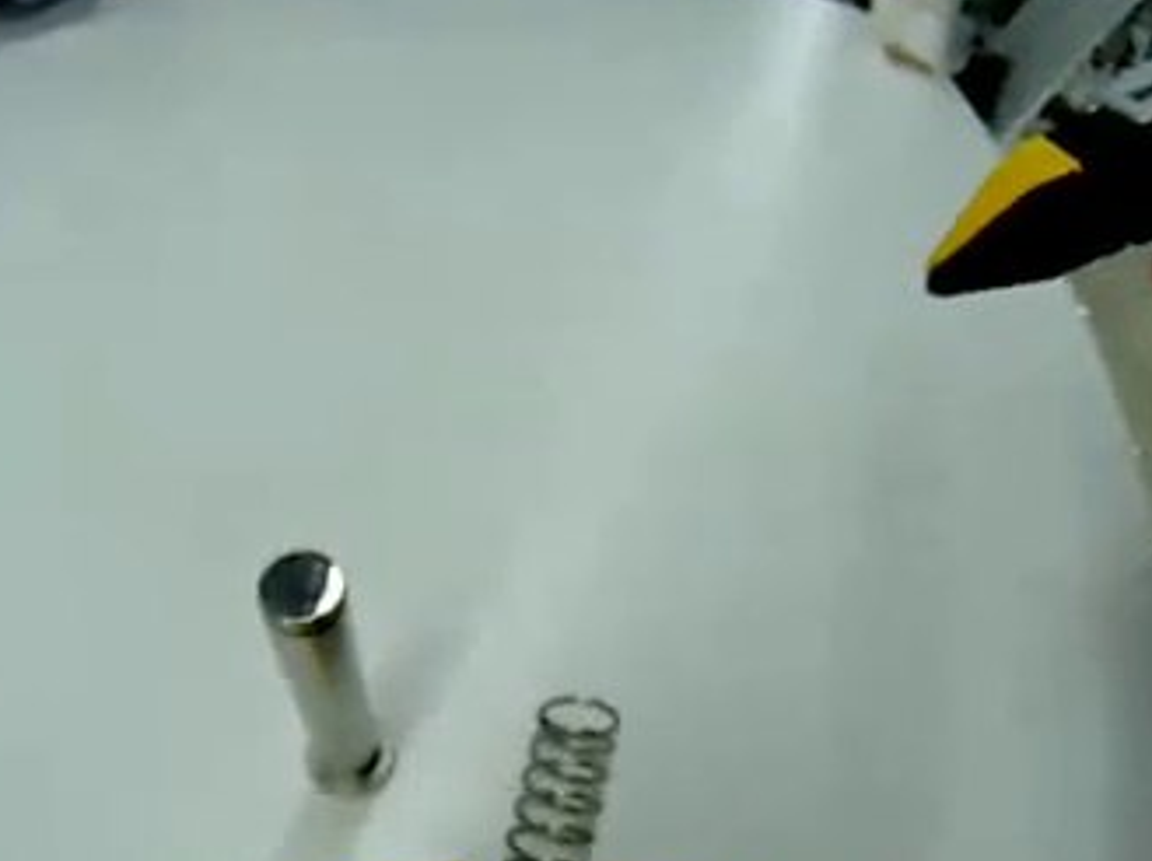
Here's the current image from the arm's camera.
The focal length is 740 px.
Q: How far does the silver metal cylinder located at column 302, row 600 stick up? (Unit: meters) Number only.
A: 0.058
